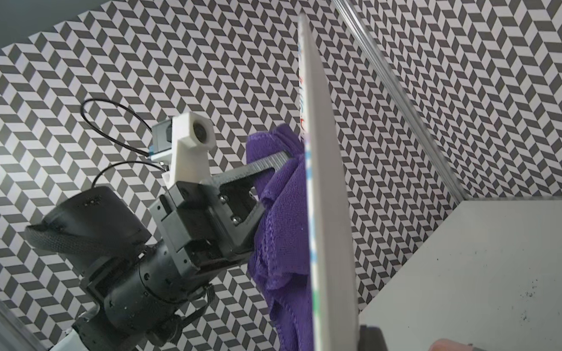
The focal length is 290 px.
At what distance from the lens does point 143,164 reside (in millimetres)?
711

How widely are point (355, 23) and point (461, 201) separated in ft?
1.873

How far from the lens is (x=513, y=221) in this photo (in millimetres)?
568

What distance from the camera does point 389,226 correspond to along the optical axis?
784 millimetres

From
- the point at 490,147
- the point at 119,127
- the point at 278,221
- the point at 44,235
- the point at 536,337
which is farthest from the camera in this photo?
the point at 119,127

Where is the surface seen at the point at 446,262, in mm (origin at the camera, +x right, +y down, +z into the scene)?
(390, 191, 620)

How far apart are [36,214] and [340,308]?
792 mm

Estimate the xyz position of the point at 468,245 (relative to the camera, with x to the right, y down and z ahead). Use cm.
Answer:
(44.3, 15.3, 61.3)

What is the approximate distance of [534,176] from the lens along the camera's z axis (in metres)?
0.544

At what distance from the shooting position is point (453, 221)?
73.2cm

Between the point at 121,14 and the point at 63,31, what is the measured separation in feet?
0.387

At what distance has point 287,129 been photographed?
259 mm

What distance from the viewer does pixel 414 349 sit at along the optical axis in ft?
1.622

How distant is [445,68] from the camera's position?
23.58 inches

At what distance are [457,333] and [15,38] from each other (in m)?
0.994

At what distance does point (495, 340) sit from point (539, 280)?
5.03 inches

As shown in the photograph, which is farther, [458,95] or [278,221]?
[458,95]

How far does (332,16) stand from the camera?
779 mm

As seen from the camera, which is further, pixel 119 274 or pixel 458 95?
pixel 458 95

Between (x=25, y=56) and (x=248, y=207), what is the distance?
696 millimetres

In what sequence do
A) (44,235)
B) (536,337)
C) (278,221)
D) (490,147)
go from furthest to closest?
(490,147) > (536,337) > (44,235) > (278,221)

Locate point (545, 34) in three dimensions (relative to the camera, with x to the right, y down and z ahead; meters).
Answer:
(0.425, -0.212, 0.395)

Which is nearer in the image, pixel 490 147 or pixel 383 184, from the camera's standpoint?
pixel 490 147
